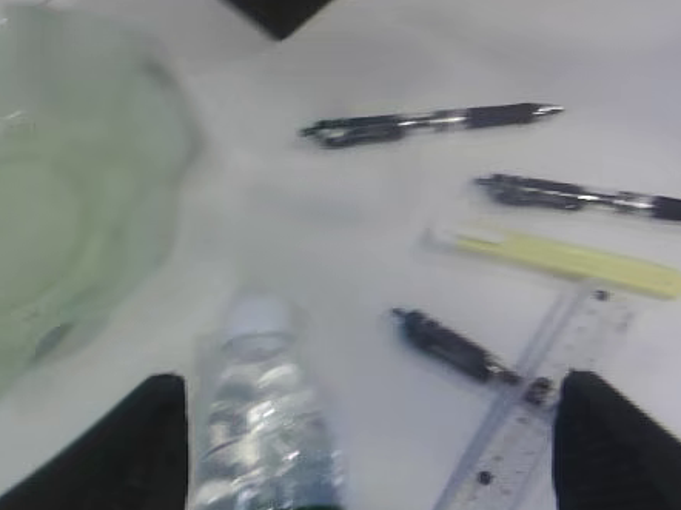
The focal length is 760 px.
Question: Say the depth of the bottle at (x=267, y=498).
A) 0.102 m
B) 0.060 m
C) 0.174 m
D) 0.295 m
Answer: D

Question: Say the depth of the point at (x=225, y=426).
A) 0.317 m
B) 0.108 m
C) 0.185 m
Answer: A

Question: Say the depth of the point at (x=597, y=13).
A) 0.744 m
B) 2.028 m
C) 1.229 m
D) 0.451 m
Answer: D

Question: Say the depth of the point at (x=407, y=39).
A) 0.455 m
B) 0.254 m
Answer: A

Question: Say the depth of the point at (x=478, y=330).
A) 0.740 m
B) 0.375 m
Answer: B

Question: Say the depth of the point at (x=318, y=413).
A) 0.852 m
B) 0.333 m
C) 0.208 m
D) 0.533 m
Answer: B

